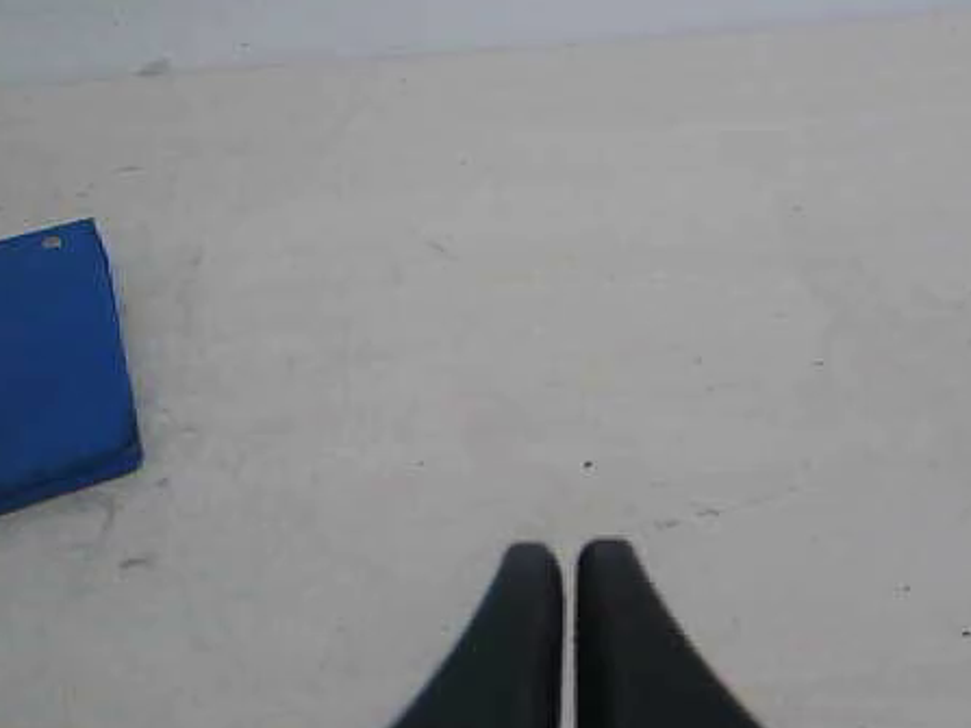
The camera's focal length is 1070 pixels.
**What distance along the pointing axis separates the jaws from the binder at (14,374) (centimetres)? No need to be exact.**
Approximately 28 centimetres.

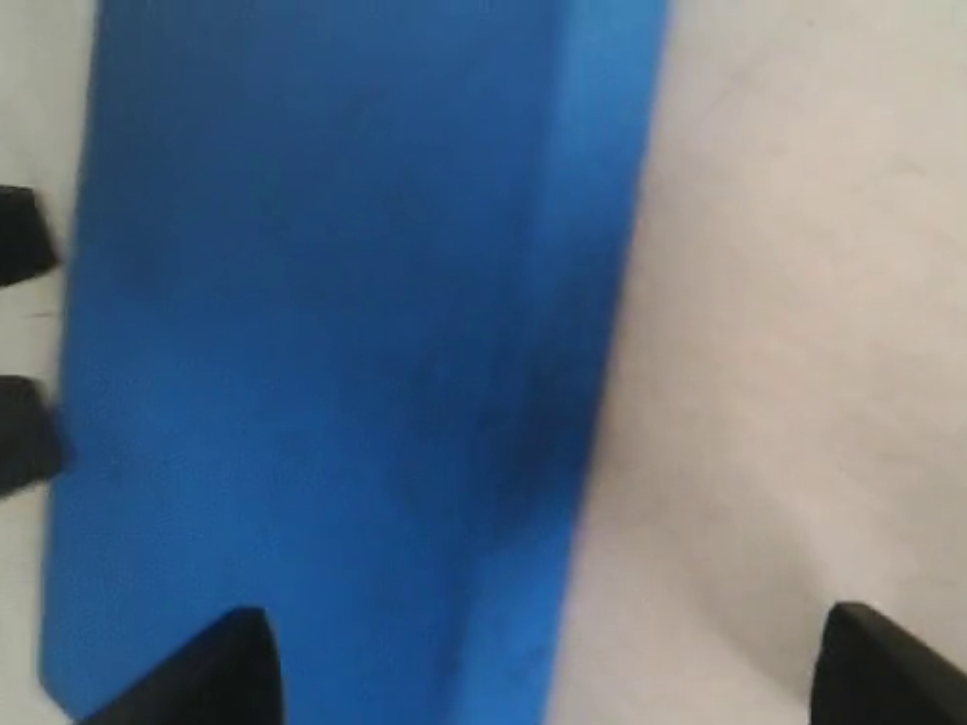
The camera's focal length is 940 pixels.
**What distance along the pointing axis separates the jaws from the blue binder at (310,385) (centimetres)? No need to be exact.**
Approximately 7 centimetres.

